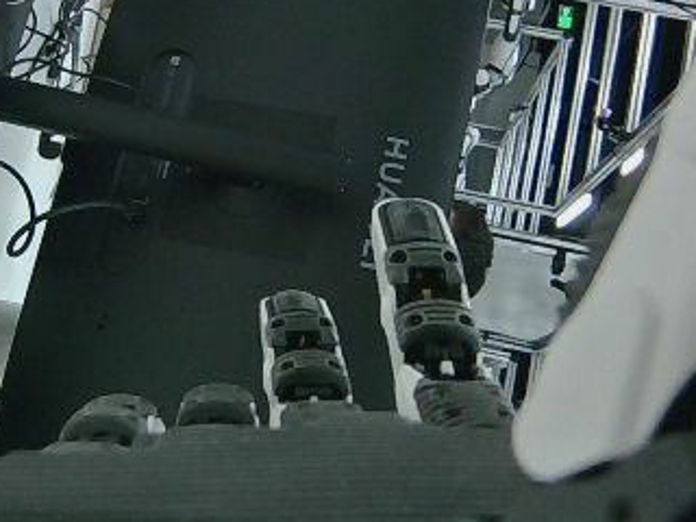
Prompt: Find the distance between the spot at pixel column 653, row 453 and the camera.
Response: 7.6 centimetres

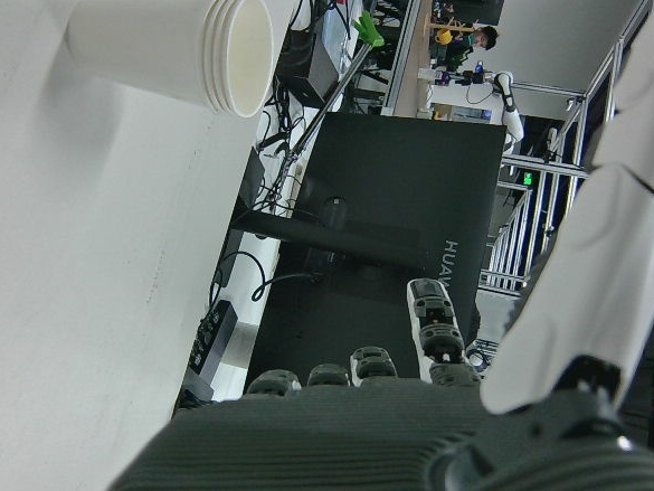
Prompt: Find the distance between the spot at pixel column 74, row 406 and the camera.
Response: 42.9 centimetres

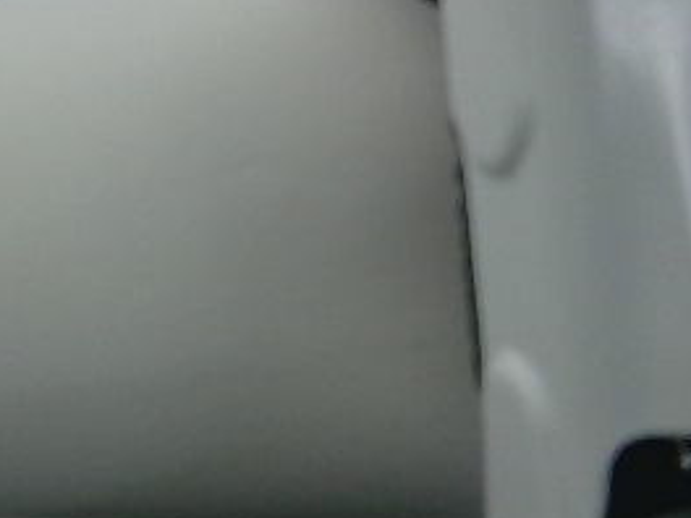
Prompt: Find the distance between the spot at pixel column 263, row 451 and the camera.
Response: 10.7 centimetres

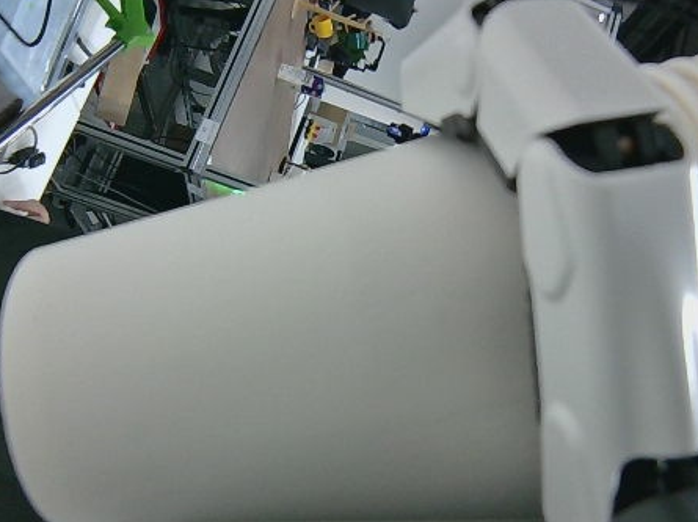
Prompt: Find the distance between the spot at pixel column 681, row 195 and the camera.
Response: 7.4 centimetres

